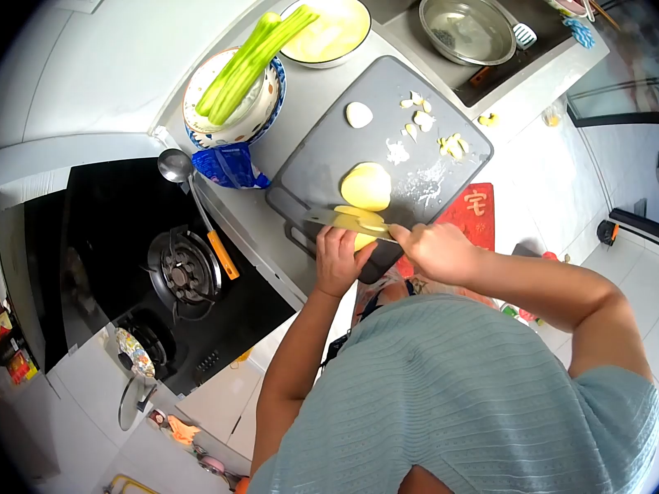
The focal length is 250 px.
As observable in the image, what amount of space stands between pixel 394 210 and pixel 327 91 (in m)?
0.265

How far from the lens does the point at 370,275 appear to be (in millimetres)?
513

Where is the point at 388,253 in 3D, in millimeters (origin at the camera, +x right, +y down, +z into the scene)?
(116, 12, 486)

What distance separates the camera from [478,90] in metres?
0.504

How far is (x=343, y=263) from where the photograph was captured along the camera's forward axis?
401mm

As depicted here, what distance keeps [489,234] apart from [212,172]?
4.406ft

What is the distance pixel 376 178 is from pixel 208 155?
0.300 metres

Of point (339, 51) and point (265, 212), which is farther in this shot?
point (265, 212)

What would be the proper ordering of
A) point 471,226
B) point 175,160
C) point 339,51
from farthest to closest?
point 471,226, point 175,160, point 339,51

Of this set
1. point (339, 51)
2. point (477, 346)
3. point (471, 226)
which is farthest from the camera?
point (471, 226)

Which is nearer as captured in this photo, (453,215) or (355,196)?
(355,196)

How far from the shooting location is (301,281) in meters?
0.556

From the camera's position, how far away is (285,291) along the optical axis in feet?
1.859

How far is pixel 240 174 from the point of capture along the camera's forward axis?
0.437 meters

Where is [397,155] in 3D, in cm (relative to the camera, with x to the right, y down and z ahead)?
(12.1, -16.6, 42.6)

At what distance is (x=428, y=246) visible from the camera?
29.6 centimetres

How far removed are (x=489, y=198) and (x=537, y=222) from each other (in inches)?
14.70

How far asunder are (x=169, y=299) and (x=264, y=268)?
32.4 cm

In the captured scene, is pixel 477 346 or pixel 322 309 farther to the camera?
pixel 322 309

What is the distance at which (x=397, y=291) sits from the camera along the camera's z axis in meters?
0.452

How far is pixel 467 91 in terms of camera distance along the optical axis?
20.34 inches

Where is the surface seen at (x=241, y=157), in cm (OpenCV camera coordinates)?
(-15.2, -15.3, 39.6)

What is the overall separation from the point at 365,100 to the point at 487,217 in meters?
1.097
